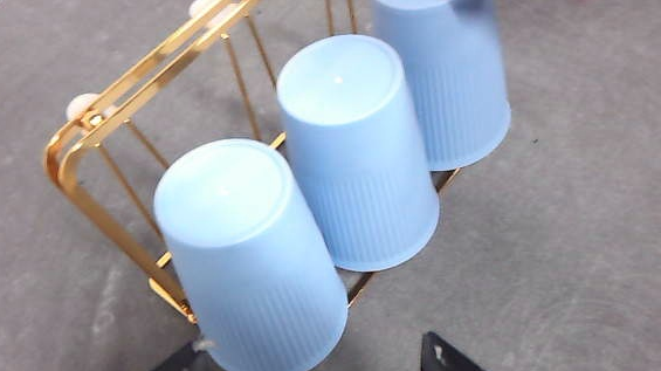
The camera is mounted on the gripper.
Measure how far the blue cup at (256, 273) is from the gripper's fingertips.
(1) 3.6 inches (2) 2.1 inches (3) 6.2 inches
(1) 3.6 inches
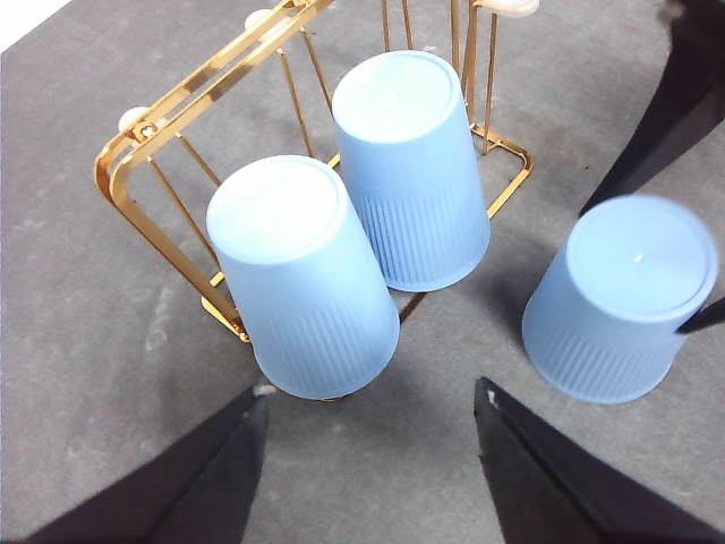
Measure how far the blue cup at (318, 311) is from the gripper's fingertips.
(1) 2.2 inches (2) 3.7 inches
(2) 3.7 inches
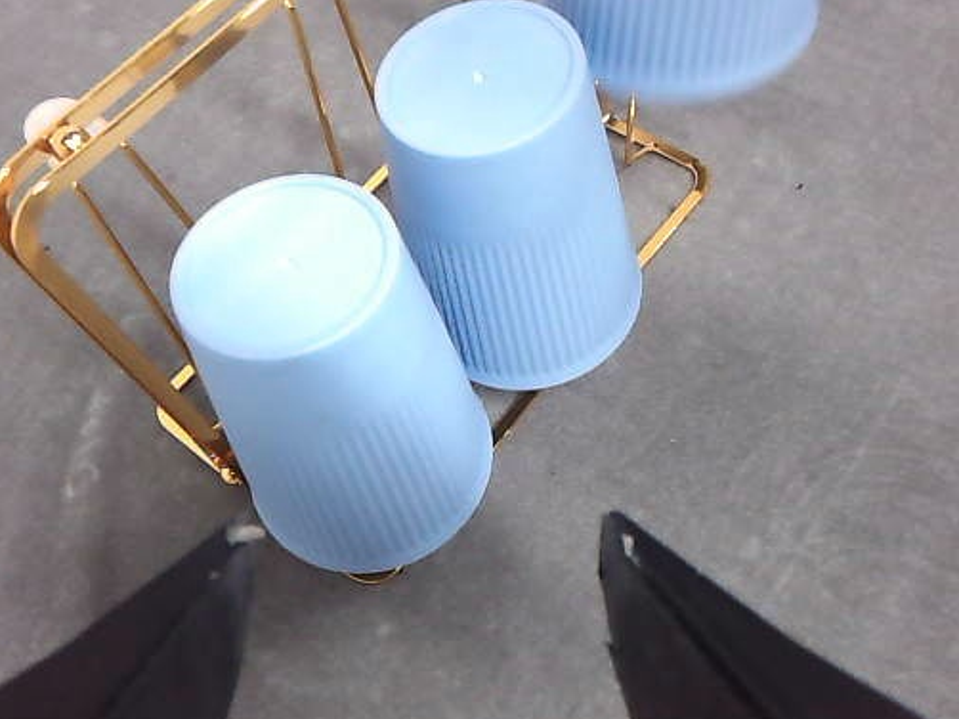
Measure how far the blue cup at (501, 167) is from the gripper's fingertips.
(1) 4.8 inches (2) 21.6 inches (3) 2.3 inches (4) 10.2 inches
(1) 4.8 inches
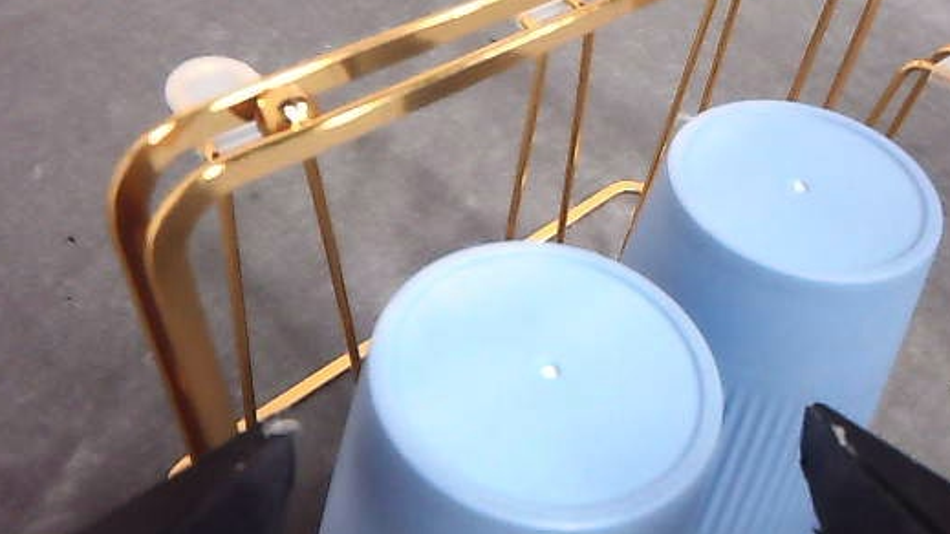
Measure how far the blue cup at (529, 443) is from the gripper's fingertips.
0.2 inches
